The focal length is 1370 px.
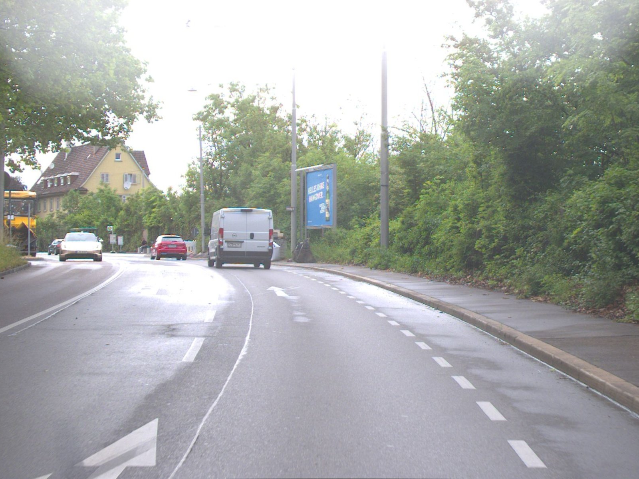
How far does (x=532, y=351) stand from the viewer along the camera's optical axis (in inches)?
641

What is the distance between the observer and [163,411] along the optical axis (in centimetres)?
1053

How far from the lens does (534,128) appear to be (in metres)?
28.1

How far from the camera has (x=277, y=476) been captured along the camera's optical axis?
26.2ft

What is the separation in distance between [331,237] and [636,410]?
49265 millimetres

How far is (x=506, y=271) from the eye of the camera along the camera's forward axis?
100 ft

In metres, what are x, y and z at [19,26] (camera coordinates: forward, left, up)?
(32.87, 7.19, 5.08)

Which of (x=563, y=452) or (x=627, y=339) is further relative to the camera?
(x=627, y=339)

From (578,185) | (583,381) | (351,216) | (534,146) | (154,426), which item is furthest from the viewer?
(351,216)

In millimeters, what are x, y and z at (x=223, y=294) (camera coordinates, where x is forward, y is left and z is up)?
(27362, 1908, -1090)

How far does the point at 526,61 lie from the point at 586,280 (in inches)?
255

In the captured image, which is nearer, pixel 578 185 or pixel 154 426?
pixel 154 426

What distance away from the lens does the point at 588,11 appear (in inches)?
924

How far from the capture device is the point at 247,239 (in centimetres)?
4950

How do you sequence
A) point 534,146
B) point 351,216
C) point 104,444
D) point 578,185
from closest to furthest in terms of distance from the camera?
point 104,444 < point 578,185 < point 534,146 < point 351,216

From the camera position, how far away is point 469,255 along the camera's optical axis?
34169mm

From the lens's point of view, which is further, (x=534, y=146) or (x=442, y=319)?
(x=534, y=146)

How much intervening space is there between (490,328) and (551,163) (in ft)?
31.4

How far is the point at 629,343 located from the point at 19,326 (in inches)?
334

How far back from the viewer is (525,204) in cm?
2900

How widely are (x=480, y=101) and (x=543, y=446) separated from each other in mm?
20032

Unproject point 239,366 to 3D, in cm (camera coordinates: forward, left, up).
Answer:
(1383, 81, -127)

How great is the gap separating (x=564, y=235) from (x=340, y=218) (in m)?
36.8
